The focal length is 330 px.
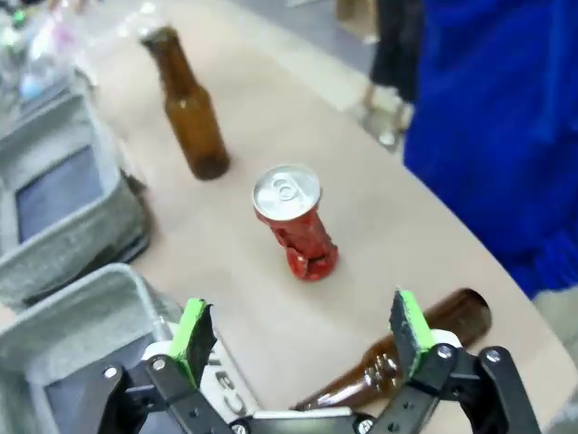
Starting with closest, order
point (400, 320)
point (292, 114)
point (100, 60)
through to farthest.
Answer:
point (400, 320), point (292, 114), point (100, 60)

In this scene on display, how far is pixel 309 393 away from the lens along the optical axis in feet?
0.880

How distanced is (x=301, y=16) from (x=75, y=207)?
2714mm

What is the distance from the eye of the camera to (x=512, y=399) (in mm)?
66

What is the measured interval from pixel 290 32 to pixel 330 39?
12.73 inches

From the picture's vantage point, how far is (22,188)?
0.428m

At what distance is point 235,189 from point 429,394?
1.153ft

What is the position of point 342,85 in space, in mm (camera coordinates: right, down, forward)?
(315, -780, 1872)

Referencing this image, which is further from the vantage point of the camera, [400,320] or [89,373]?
[89,373]

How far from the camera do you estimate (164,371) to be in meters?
0.088

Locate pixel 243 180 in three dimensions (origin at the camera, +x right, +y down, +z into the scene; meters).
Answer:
(-0.057, -0.045, 0.409)

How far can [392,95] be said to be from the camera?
5.930 ft

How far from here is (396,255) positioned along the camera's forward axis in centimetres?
33.9

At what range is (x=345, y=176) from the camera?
40.3 cm

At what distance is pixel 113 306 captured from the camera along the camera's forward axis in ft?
0.979

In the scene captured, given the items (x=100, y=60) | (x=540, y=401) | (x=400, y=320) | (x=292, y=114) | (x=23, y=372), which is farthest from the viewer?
(x=100, y=60)

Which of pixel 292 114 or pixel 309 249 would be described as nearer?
pixel 309 249

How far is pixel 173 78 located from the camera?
29.8cm

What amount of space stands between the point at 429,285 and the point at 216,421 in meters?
0.294

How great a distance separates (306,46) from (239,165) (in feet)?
6.879

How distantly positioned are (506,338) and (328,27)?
262.4 centimetres

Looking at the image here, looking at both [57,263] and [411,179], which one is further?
[411,179]

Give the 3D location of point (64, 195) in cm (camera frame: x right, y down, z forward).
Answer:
(-33.0, -3.4, 41.5)
